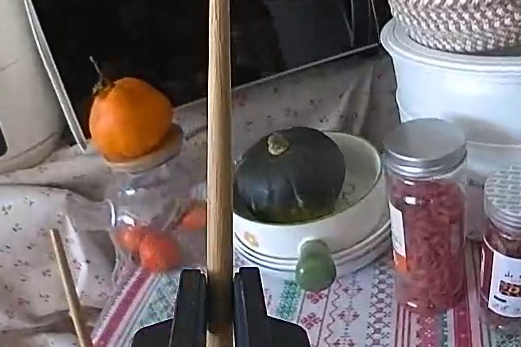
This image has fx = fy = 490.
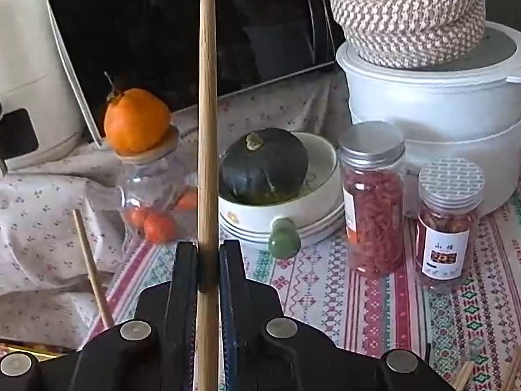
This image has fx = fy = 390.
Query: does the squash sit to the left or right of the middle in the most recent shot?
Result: Left
